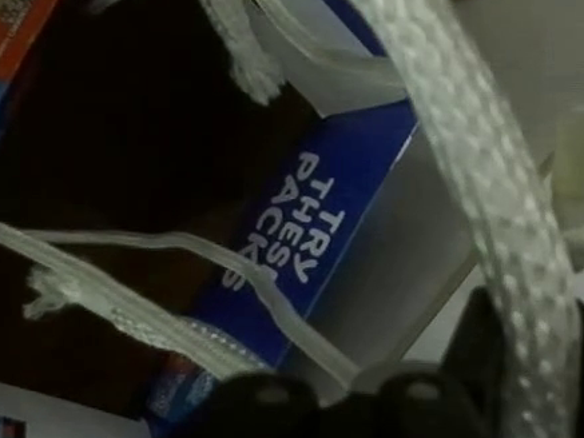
Measure how far the surface at [14, 152] and the surface at [26, 166] are from each other. (in centimeters) A rough figure will do.
Answer: 1
Determine the distance from the surface at [393, 114] to the surface at [271, 107]. (in centimeters) A rough figure will do.
Answer: 12
Which of the two, the surface at [26, 166] or the surface at [393, 114], is further from the camera?
Answer: surface at [26, 166]
Looking at this photo, is the surface at [370, 143] or the surface at [14, 152] farther from where the picture was taken?
Answer: surface at [14, 152]
